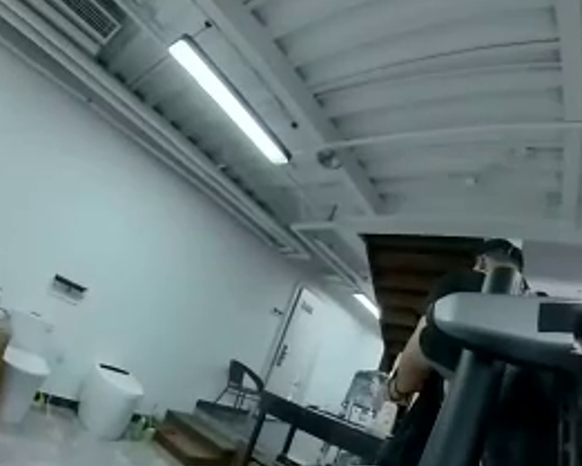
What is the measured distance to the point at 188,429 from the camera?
2944 millimetres

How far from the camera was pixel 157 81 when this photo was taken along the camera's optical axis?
9.631 ft

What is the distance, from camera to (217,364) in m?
3.750

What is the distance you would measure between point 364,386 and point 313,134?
8.832 ft

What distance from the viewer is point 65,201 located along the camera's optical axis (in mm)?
2653

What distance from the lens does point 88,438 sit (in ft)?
6.900

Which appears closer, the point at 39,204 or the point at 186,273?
the point at 39,204

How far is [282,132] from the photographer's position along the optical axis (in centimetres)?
297.2

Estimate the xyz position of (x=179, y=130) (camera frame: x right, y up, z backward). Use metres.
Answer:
(-1.158, 1.088, -3.501)

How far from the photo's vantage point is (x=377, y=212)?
319.8cm

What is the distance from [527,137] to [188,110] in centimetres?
281.7

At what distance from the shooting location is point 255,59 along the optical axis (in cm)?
208.8

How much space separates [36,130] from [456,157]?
3.308m

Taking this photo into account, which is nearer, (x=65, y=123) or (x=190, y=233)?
(x=65, y=123)

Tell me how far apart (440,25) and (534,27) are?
48.3 centimetres

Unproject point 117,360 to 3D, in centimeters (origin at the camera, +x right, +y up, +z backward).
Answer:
(-168.7, -115.1, -289.9)

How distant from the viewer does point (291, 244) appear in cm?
411.6

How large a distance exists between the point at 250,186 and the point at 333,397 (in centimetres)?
308.7

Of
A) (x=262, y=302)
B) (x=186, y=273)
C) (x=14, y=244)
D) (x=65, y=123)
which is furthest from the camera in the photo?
(x=262, y=302)

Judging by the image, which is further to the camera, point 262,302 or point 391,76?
point 262,302

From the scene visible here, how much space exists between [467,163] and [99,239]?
3.128m

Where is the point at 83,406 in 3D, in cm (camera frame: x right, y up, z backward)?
(-178.3, -137.7, -236.8)

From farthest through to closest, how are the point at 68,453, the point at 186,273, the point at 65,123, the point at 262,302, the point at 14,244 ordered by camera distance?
the point at 262,302 > the point at 186,273 > the point at 65,123 > the point at 14,244 > the point at 68,453
